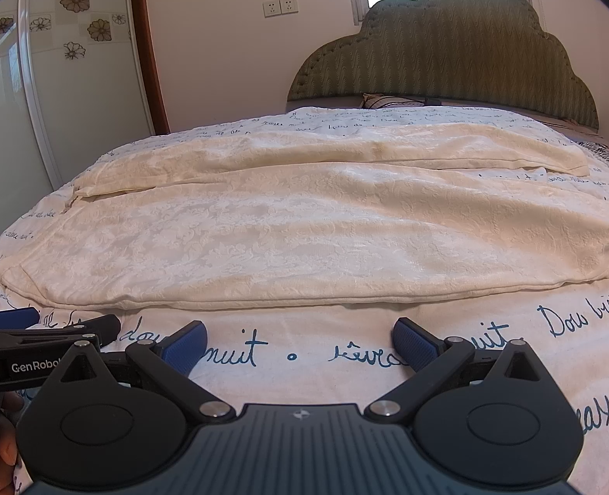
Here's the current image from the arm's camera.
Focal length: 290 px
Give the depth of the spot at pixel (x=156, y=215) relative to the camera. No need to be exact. 0.25 m
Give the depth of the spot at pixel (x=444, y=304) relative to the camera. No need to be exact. 0.14 m
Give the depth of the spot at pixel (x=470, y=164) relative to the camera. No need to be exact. 0.29 m
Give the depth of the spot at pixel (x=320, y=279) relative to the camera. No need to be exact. 0.16 m
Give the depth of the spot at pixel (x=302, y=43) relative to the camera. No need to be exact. 1.21 m
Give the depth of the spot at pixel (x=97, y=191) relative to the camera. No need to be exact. 0.34 m
